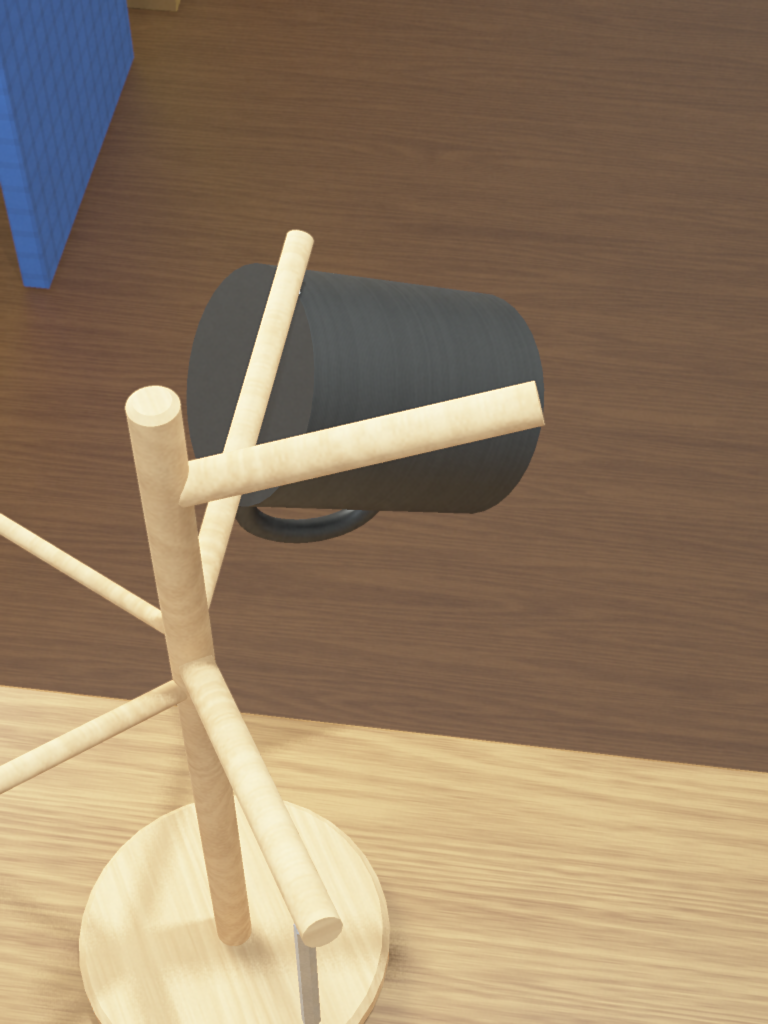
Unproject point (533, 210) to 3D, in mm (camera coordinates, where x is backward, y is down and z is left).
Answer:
(-2130, -385, -191)

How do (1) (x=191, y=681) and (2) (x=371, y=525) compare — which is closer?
(1) (x=191, y=681)

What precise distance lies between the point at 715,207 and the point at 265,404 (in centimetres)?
168.9

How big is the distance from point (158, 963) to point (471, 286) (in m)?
1.45

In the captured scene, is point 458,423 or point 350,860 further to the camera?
point 350,860

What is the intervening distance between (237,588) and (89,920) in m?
1.07

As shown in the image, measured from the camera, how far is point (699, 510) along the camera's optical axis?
182.5 centimetres

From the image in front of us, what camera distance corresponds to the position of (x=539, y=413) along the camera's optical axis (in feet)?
1.46

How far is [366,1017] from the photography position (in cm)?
67.8

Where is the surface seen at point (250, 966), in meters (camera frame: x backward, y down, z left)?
(-0.681, 0.186, 0.054)

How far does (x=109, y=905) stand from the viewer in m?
0.70

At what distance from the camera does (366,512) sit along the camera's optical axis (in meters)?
0.69

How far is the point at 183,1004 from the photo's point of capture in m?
0.67

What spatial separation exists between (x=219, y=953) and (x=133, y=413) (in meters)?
0.32

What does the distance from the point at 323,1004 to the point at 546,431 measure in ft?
4.19

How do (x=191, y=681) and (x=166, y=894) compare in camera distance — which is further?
(x=166, y=894)

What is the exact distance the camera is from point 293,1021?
26.24 inches

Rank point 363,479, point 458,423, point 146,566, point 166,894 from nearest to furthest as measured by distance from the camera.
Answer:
point 458,423, point 363,479, point 166,894, point 146,566

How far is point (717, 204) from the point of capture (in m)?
2.14

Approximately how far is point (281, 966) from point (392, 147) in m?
1.67

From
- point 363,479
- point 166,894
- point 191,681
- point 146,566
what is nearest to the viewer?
point 191,681

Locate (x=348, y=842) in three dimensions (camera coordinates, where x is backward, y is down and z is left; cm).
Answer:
(-71.6, 14.2, 1.5)

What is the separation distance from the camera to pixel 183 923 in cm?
69.2
